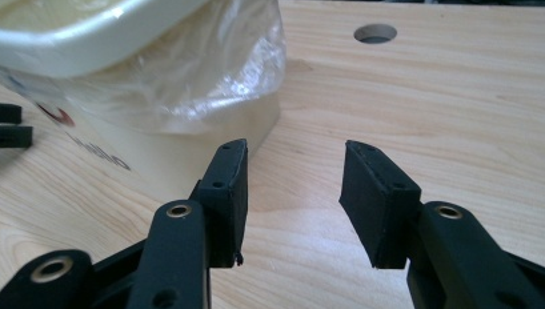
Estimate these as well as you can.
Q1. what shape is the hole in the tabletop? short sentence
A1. The hole is round, though it looks oval from this angle.

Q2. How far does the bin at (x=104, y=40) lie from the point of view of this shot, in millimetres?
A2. 116 mm.

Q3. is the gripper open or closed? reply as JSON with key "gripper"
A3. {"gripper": "open"}

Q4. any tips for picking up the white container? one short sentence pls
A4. Grip it firmly by the rim and keep it upright, since the loose plastic around it could slip.

